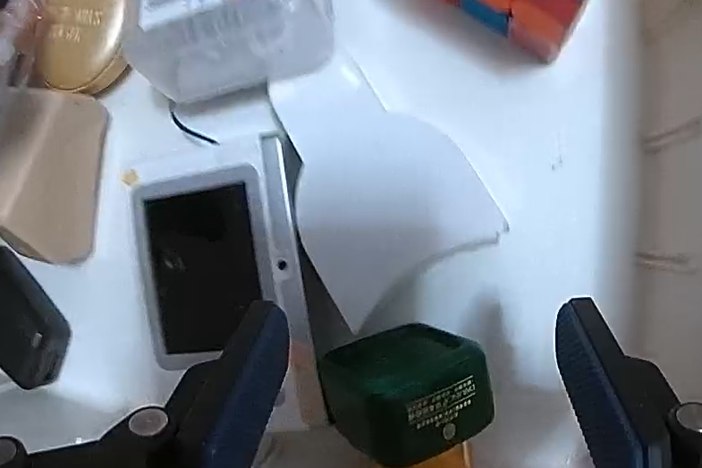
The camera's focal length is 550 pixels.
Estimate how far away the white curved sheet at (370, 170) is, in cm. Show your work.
True span ≈ 4.7 cm
Edges: (295, 220), (437, 127)
Span in pixels = √((437 - 295)² + (220 - 127)²) = 170 px
Distance from the camera = focal length × true span / span in pixels = 550 × 4.7 / 170 = 15.2 cm
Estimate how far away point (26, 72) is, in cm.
16.9
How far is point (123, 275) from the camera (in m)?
0.173
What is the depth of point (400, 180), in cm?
15.2
